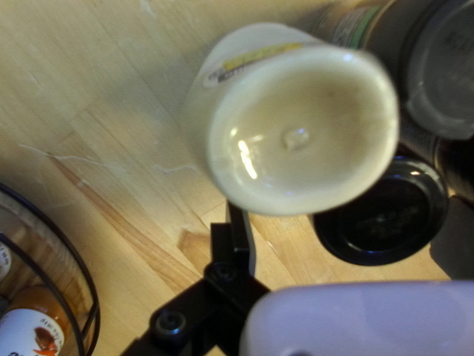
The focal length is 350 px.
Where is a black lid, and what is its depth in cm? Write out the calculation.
Location: (381, 214)
Edges: (334, 255), (440, 180)
Apparent span = sqrt((440 - 334)^2 + (255 - 180)^2) = 130 px
True span: about 4.3 cm
Depth = focal length * true span / apparent span = 350 * 4.3 / 130 = 11.6 cm
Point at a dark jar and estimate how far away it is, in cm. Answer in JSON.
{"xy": [470, 73], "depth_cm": 9.2}
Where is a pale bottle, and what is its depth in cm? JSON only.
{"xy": [302, 131], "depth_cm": 8.0}
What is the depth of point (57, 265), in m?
0.241
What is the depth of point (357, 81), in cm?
7.5
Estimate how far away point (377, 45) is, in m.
0.107
